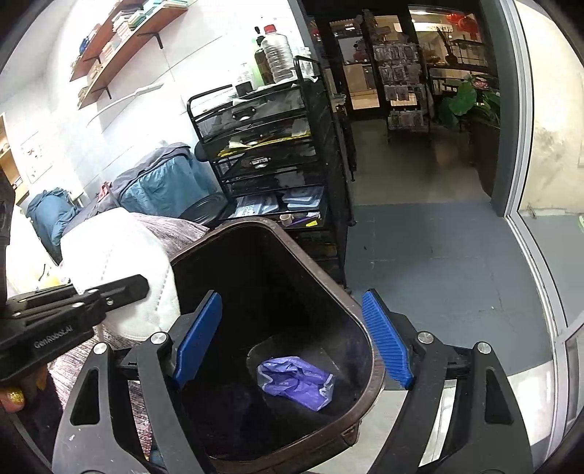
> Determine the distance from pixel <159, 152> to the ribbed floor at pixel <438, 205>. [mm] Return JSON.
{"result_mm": null}
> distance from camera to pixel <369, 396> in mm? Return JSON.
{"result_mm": 121}
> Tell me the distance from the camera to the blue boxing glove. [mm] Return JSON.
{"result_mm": null}
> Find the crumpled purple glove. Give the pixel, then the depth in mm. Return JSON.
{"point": [296, 383], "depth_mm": 329}
